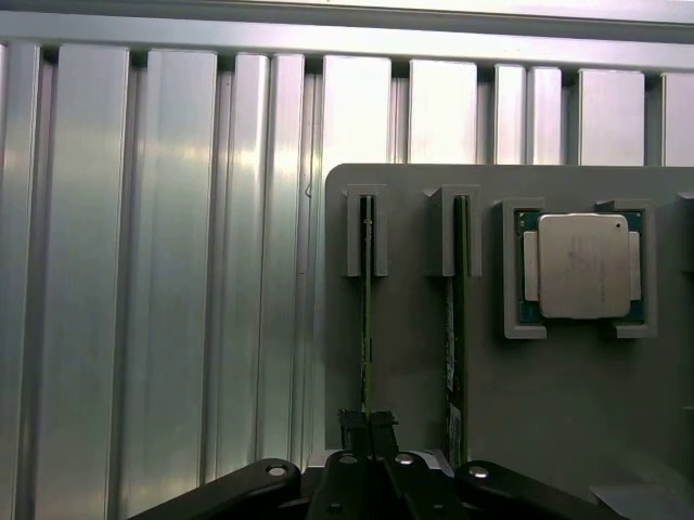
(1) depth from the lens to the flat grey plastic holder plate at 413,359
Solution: Roughly 7 in.
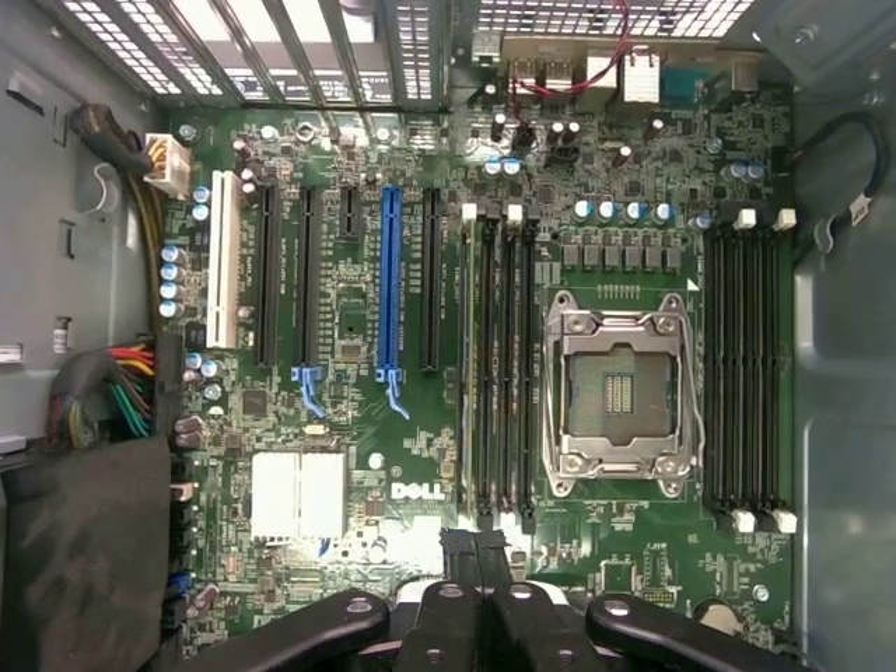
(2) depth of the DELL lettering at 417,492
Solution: Roughly 11 in.
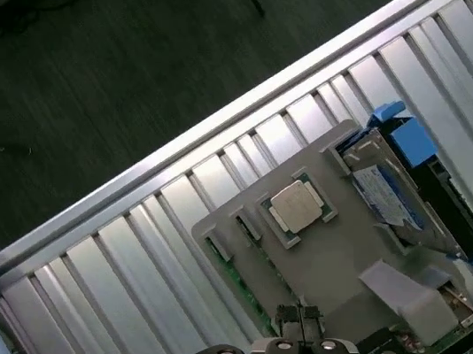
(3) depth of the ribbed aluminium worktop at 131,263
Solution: Roughly 14 in.
